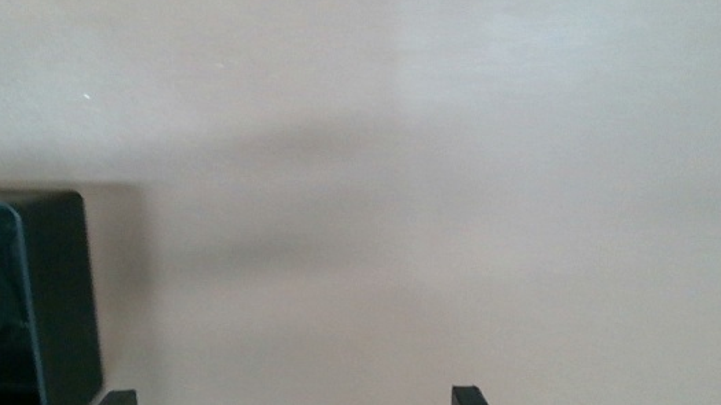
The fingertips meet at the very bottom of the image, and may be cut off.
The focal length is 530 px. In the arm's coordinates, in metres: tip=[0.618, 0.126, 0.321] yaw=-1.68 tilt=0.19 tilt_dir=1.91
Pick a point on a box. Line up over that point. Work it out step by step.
Box: at (54, 312)
Spot straight below the gripper: (376, 200)
Gap right in the picture ≈ -0.276 m
Gap up in the picture ≈ -0.091 m
Picture right, in the arm's axes = (cos(yaw), sin(yaw)) = (cos(-1.68), sin(-1.68)) = (-0.109, -0.994)
Picture up, in the arm's axes = (-sin(yaw), cos(yaw)) = (0.994, -0.109)
Move = gap right × picture right + gap up × picture up = -0.276 × (-0.109, -0.994) + (-0.091) × (0.994, -0.109) = (-0.060, 0.284) m
New position = tip + move = (0.618, 0.126) + (-0.060, 0.284) = (0.558, 0.410) m
Length of the move = √((-0.060)² + 0.284²) = 0.290 m
Lined up already (within 0.02 m)? 0.290 ≥ 0.02, so no
